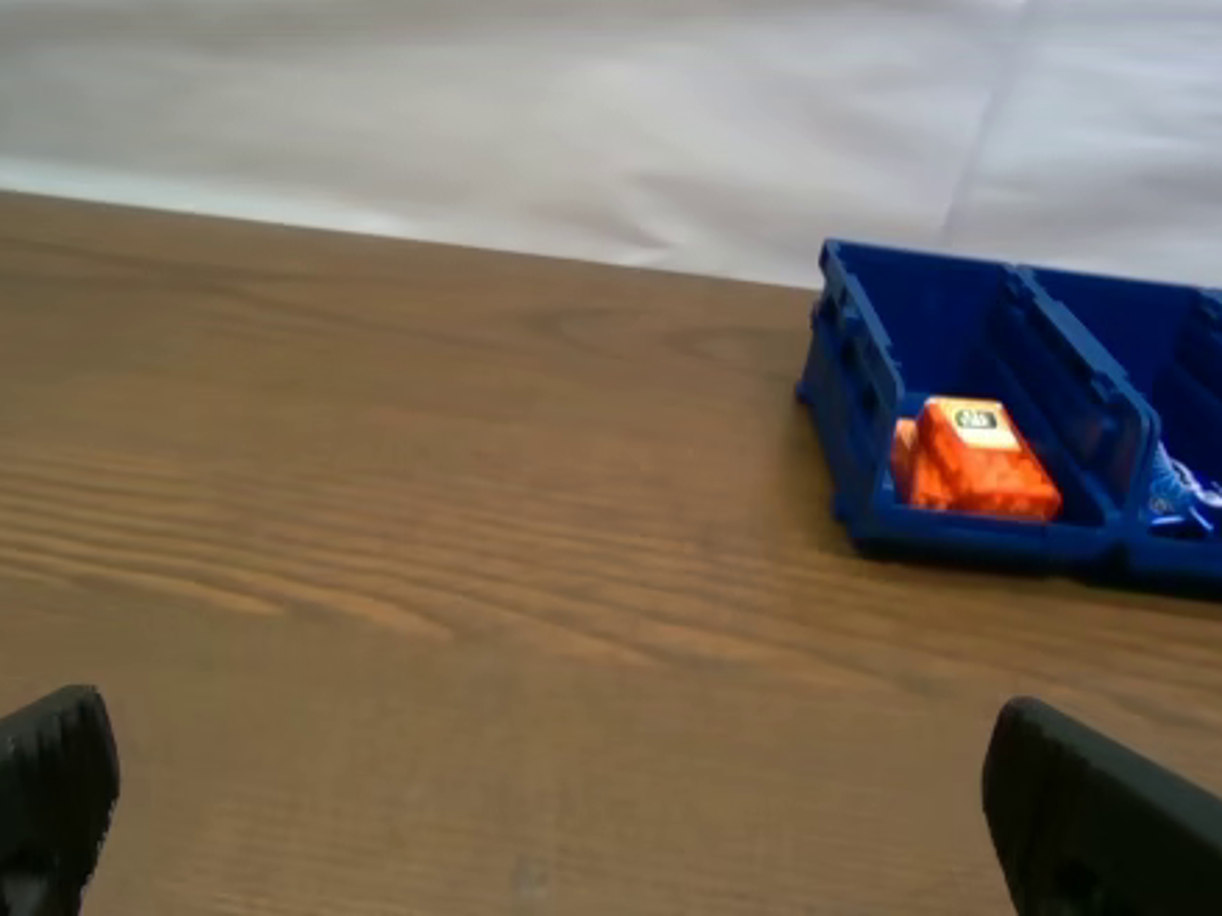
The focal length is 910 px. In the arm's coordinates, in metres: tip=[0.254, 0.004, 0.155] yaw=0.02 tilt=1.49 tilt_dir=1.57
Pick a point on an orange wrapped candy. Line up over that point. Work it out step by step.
Orange wrapped candy: at (972, 458)
Going straight down, the gripper lands: below the picture
Offset right in the picture ~ 0.178 m
Offset up in the picture ~ 0.251 m
Picture right, in the arm's axes = (cos(yaw), sin(yaw)) = (cos(0.02), sin(0.02)) = (1.000, 0.020)
Picture up, in the arm's axes = (-sin(yaw), cos(yaw)) = (-0.020, 1.000)
Move = offset right * picture right + offset up * picture up = 0.178 * (1.000, 0.020) + 0.251 * (-0.020, 1.000) = (0.173, 0.255) m
Target = tip + move = (0.254, 0.004) + (0.173, 0.255) = (0.427, 0.259) m
Distance to move = sqrt(0.173**2 + 0.255**2) = 0.308 m
Lined up already (within 0.02 m)? 0.308 >= 0.02, so no
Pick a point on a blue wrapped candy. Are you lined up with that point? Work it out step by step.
Blue wrapped candy: at (1189, 494)
Going straight down, the gripper lands: below the picture
Offset right in the picture ~ 0.288 m
Offset up in the picture ~ 0.270 m
Picture right, in the arm's axes = (cos(yaw), sin(yaw)) = (cos(0.02), sin(0.02)) = (1.000, 0.020)
Picture up, in the arm's axes = (-sin(yaw), cos(yaw)) = (-0.020, 1.000)
Move = offset right * picture right + offset up * picture up = 0.288 * (1.000, 0.020) + 0.270 * (-0.020, 1.000) = (0.283, 0.276) m
Target = tip + move = (0.254, 0.004) + (0.283, 0.276) = (0.537, 0.280) m
Distance to move = sqrt(0.283**2 + 0.276**2) = 0.395 m
Lined up (within 0.02 m)? 0.395 >= 0.02, so no
